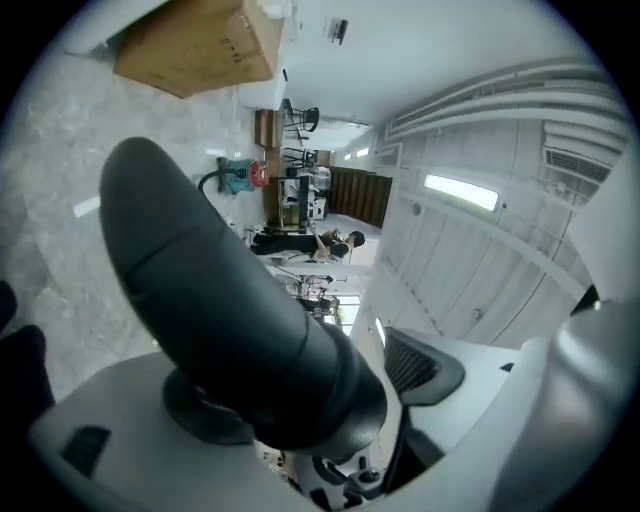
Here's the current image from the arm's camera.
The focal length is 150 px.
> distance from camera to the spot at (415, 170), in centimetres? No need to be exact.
240cm.
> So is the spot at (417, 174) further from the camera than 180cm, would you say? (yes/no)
Yes.
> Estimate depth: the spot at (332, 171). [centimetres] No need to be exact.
422cm.
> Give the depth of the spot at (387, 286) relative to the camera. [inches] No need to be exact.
140in.
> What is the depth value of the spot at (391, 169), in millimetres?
2931mm.
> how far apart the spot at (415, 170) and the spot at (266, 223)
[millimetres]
3177mm.
